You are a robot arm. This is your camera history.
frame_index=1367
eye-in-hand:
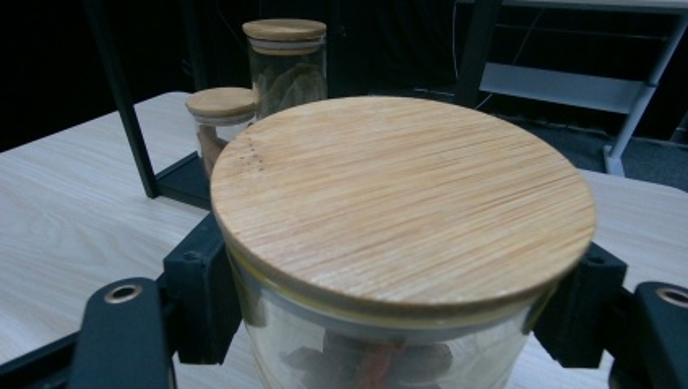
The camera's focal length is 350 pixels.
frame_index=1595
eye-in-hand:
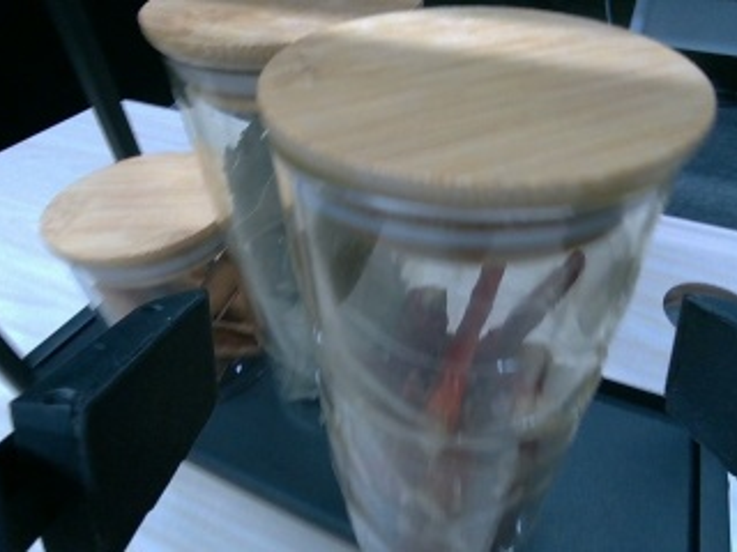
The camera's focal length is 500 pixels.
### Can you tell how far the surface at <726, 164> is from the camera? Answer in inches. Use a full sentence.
The camera sees the surface at <726, 164> at a depth of 57.9 in.

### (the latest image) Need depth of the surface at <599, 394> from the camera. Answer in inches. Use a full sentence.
The camera sees the surface at <599, 394> at a depth of 8.1 in.

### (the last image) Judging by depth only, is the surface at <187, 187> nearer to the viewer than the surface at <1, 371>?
Yes.

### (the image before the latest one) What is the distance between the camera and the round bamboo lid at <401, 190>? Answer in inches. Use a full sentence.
Along the camera's viewing axis, the round bamboo lid at <401, 190> is 2.6 in out.

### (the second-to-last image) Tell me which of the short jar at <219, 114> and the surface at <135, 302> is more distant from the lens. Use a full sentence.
Seen from the camera, of the short jar at <219, 114> and the surface at <135, 302> the further one is the short jar at <219, 114>.

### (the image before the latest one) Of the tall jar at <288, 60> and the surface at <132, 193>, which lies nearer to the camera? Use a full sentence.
Of the surface at <132, 193> and the tall jar at <288, 60>, the one nearer the lens is the tall jar at <288, 60>.

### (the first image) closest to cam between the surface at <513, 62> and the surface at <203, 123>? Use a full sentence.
Weighing the surface at <513, 62> against the surface at <203, 123> for camera distance, the nearer is the surface at <203, 123>.

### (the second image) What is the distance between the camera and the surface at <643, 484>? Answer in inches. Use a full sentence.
The surface at <643, 484> appears at a camera distance of 7.0 in.

